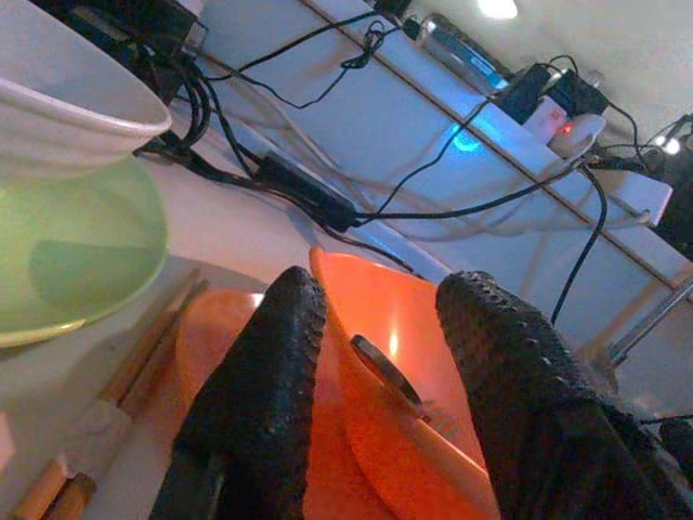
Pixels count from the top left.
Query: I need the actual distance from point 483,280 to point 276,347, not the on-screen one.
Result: about 5.1 cm
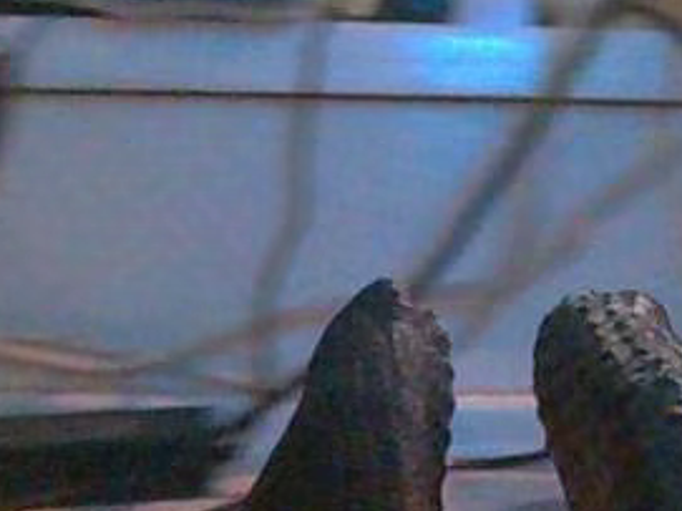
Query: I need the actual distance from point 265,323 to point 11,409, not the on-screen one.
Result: about 14.5 cm
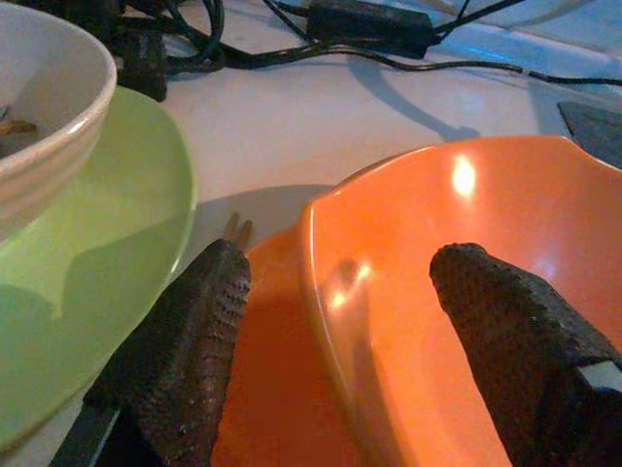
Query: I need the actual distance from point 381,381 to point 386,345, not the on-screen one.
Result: about 1.3 cm
